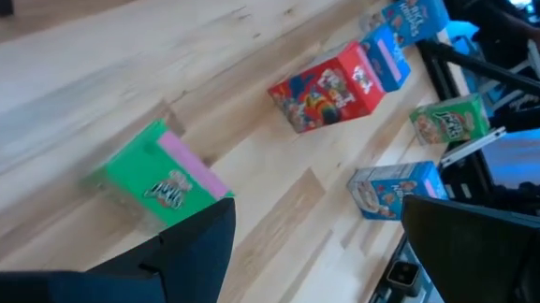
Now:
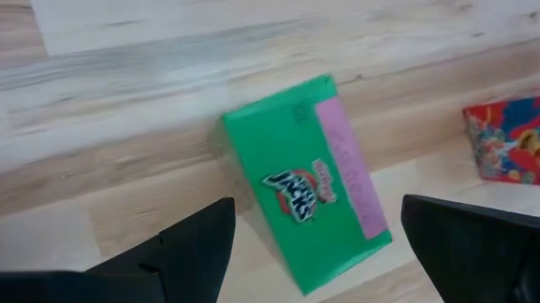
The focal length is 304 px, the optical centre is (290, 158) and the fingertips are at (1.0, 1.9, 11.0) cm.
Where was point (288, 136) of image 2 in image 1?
[149, 164]
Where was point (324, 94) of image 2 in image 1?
[160, 132]
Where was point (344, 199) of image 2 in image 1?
[196, 185]
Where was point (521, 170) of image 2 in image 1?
[314, 120]
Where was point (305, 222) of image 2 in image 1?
[179, 207]
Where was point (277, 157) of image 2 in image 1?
[147, 178]
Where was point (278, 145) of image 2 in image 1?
[145, 171]
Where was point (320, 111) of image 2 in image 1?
[161, 143]
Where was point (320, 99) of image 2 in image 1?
[158, 136]
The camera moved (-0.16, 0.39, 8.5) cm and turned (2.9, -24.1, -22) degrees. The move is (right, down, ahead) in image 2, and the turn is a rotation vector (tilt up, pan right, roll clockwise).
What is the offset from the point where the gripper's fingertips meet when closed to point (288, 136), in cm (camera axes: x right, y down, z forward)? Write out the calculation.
In image 1: (149, 164)
Lens distortion: small
Corrected for the turn = (149, 164) rotated by (-2.9, 24.1, 22) degrees = (287, 153)
Shift in y = 153 - 136 = 17 px
Pixels from centre = 153 - 158 = -5 px
Depth = (focal length * move down - pixels from centre * move ahead) / shift = (304 * 0.39 - (-5) * 8.5) / 17 = (118.56 - (-42.5)) / 17 = 161.06 / 17 = 9.5 cm
Right of the camera = (x - centre x) * depth / focal length = (288 - 290) * 9.5 / 304 = -0.1 cm
Down from the camera = (y - centre y) * depth / focal length = (136 - 158) * 9.5 / 304 = -0.7 cm
From the fingertips = (right, down, depth) - fingertips = (-0.1, -0.7, 9.5) - (1.0, 1.9, 11.0) = (-1.1, -2.6, -1.5) cm
Between the fingers? no
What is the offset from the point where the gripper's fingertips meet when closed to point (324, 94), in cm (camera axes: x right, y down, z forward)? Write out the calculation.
In image 1: (160, 132)
Lens distortion: small
Corrected for the turn = (160, 132) rotated by (-2.9, 24.1, 22) degrees = (307, 129)
Shift in y = 129 - 94 = 35 px
Pixels from centre = 129 - 158 = -29 px
Depth = (focal length * move down - pixels from centre * move ahead) / shift = (304 * 0.39 - (-29) * 8.5) / 35 = (118.56 - (-246.5)) / 35 = 365.06 / 35 = 10.4 cm
Right of the camera = (x - centre x) * depth / focal length = (324 - 290) * 10.4 / 304 = 1.2 cm
Down from the camera = (y - centre y) * depth / focal length = (94 - 158) * 10.4 / 304 = -2.2 cm
From the fingertips = (right, down, depth) - fingertips = (1.2, -2.2, 10.4) - (1.0, 1.9, 11.0) = (0.2, -4.1, -0.6) cm
Between the fingers? no
